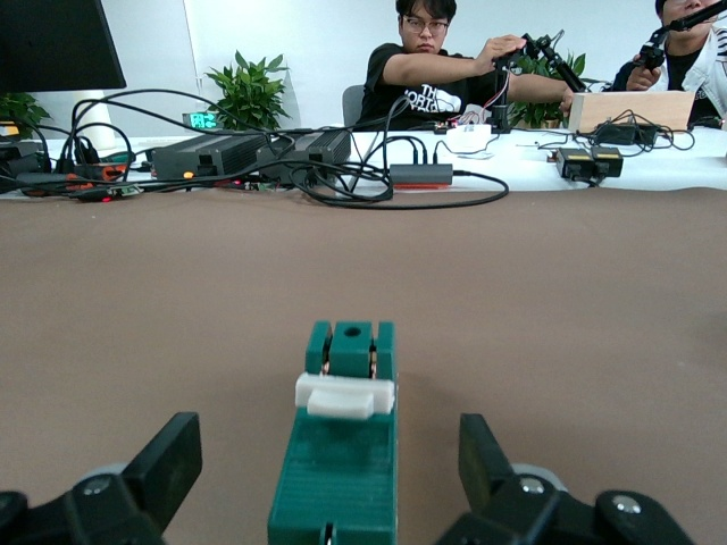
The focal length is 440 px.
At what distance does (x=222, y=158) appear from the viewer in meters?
0.70

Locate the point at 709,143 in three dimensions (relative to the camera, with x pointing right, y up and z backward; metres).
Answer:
(0.751, 0.294, -0.956)

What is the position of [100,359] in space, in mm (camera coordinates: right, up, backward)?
(-173, -53, -284)

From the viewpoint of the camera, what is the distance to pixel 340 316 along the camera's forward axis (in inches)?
12.76

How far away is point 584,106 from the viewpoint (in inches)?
43.28

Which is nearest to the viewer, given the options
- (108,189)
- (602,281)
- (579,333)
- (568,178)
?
(579,333)

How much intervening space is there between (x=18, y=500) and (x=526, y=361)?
244 mm

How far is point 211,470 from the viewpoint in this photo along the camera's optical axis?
7.97 inches

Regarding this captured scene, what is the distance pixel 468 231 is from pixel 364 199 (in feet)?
0.52

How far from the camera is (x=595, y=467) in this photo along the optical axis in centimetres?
19.7

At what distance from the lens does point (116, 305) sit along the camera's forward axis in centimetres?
34.9

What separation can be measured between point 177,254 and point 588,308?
14.83 inches

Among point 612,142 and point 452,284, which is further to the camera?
point 612,142

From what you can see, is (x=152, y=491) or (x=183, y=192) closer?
(x=152, y=491)

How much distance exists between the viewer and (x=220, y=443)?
21.7 cm

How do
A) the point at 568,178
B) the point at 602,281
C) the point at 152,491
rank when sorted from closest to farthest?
the point at 152,491, the point at 602,281, the point at 568,178

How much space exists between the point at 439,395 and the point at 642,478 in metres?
0.10

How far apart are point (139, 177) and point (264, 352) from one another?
2.205ft

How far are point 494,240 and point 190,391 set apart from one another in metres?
0.32

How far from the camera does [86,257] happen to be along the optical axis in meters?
0.44

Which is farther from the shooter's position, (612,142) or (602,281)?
(612,142)

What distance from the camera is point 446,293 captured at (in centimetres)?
35.0

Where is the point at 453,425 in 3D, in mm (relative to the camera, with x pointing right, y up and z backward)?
(44, -75, -223)
